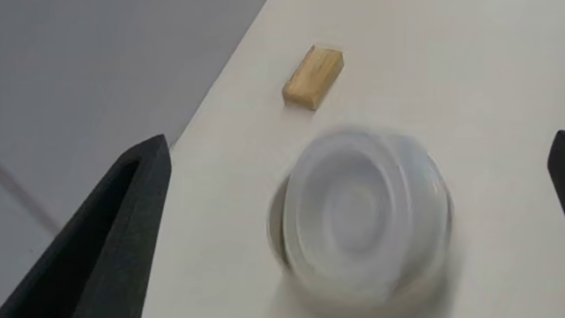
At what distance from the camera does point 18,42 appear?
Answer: 13.7 inches
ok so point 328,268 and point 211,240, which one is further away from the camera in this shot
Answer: point 211,240
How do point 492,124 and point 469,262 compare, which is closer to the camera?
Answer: point 469,262
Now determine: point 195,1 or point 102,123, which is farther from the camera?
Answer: point 195,1
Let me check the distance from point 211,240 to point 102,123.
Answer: 4.7 inches
